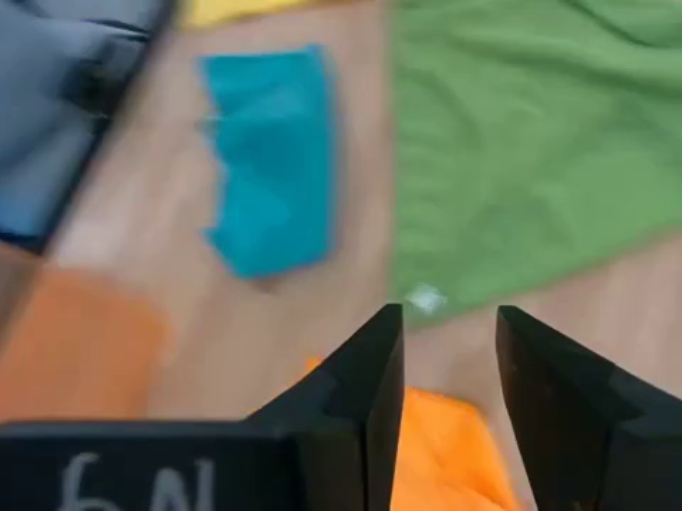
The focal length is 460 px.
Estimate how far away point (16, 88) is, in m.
0.47
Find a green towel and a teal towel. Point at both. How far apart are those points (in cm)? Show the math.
Green towel: at (570, 97), depth ≈ 41.0 cm
Teal towel: at (270, 129), depth ≈ 42.1 cm
Offset across the image ≈ 27.3 cm
Depth offset = 42.1 − 41.0 = 1.1 cm
Distance = √(offset across the image² + depth offset²) = √(27.3² + 1.1²) = 27.3 cm
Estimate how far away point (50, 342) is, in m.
0.43
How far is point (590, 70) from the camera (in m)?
0.41
